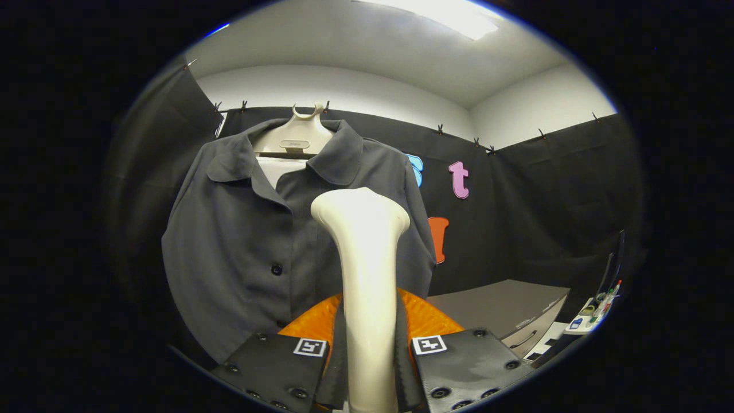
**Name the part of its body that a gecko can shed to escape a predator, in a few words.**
Its tail

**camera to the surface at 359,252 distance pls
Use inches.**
4.9 inches

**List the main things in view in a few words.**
Dark garment, hanger, cream tool, gripper, coloured letters, black curtains, ceiling light

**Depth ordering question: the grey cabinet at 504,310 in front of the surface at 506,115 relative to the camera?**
yes

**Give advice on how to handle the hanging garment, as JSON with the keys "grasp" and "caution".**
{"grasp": "pinch the fabric lightly at the hem or lift it by the hanger's hook", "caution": "avoid pulling on the buttons or tugging it off the hanger"}

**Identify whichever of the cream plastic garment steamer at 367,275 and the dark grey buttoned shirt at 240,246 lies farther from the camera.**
the dark grey buttoned shirt

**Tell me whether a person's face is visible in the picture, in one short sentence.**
No, there is no face in view.

